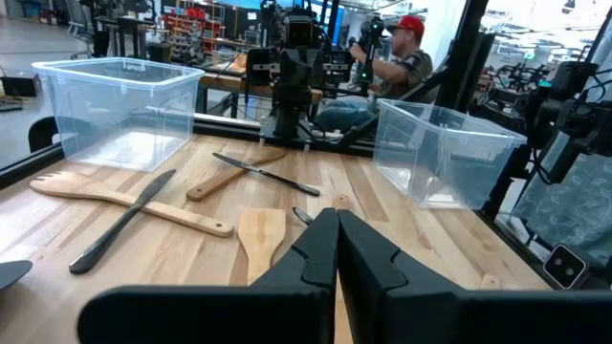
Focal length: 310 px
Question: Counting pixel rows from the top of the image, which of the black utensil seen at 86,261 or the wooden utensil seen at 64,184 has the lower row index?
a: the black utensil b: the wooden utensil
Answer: b: the wooden utensil

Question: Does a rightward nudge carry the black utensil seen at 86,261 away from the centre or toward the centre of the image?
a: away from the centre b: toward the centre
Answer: b: toward the centre

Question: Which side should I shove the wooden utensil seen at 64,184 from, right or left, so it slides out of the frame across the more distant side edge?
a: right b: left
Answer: b: left

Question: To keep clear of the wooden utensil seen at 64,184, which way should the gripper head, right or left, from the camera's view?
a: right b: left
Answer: a: right

